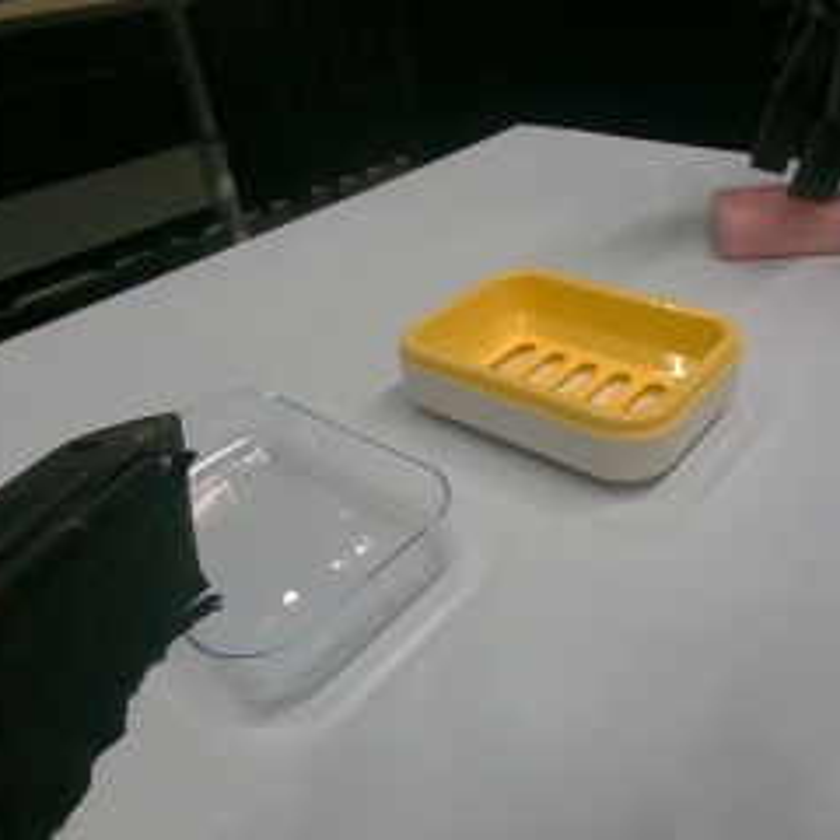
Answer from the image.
> Hit the yellow soap dish near <572, 365> from its left side, as seen in the image: would it move toward the picture's middle?
no
> If the image were rotated 180 degrees, which side would the pink soap bar be on, right or left?
left
